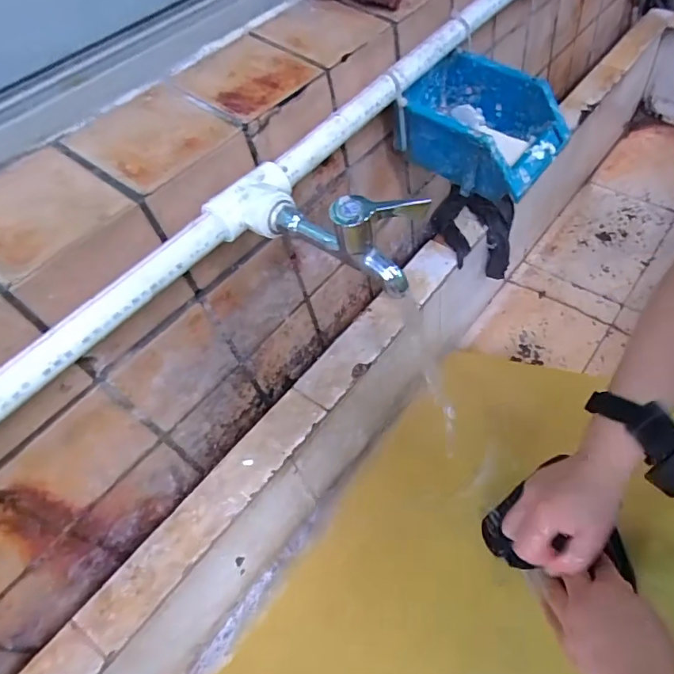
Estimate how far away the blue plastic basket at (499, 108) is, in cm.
53.3
